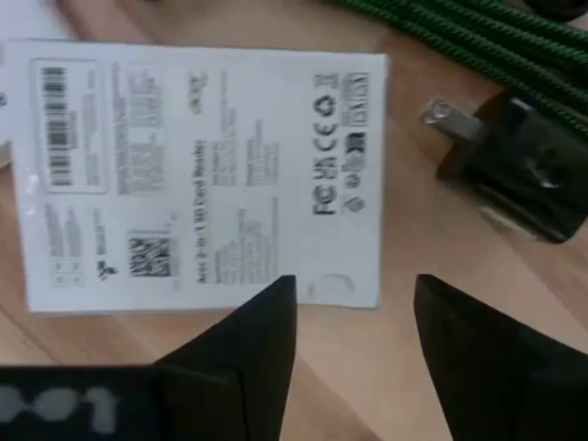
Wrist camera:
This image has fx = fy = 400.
Hey, how wide's the white packet? Give it in centimeters. Approx. 11 cm.
Please estimate how far the black plug block at (528, 172) lies from the white packet at (200, 172). Give it in centimeters. Approx. 10 cm.
camera to the white packet distance pls
Give it in centimeters. Approx. 13 cm.
Quick one: depth of the black plug block? Give it in centimeters. Approx. 11 cm.
